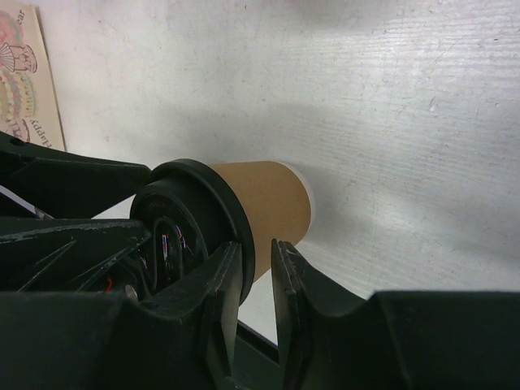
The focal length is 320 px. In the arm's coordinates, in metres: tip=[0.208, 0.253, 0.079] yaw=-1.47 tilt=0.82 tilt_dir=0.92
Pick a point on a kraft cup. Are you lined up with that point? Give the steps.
Kraft cup: at (273, 192)
Going straight down, the gripper lands at: (253, 233)
Error right in the image ≈ -0.014 m (as if seen from straight overhead; perspective puts the point's pixel right of the landing spot)
Error up in the image ≈ 0.007 m
Image right, in the arm's axes = (cos(yaw), sin(yaw)) = (cos(-1.47), sin(-1.47)) = (0.101, -0.995)
Image up, in the arm's axes = (-sin(yaw), cos(yaw)) = (0.995, 0.101)
Move = error right × image right + error up × image up = -0.014 × (0.101, -0.995) + 0.007 × (0.995, 0.101) = (0.006, 0.015) m
Target = tip + move = (0.208, 0.253) + (0.006, 0.015) = (0.214, 0.268) m
Distance to move = √(0.006² + 0.015²) = 0.016 m
Lined up (within 0.02 m)? 0.016 < 0.02, so yes
